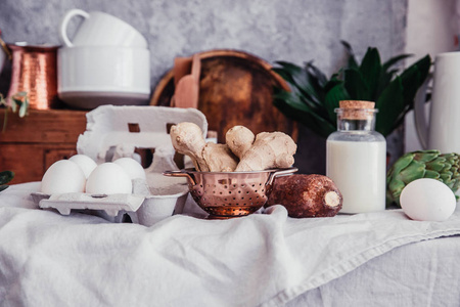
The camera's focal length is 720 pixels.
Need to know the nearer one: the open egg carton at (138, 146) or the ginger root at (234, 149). ginger root
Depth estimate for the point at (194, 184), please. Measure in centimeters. 73.8
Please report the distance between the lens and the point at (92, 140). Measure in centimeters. 90.3
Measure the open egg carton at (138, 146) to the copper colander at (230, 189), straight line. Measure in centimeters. 22.1
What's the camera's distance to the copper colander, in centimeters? 72.3
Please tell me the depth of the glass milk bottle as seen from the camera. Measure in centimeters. 80.5
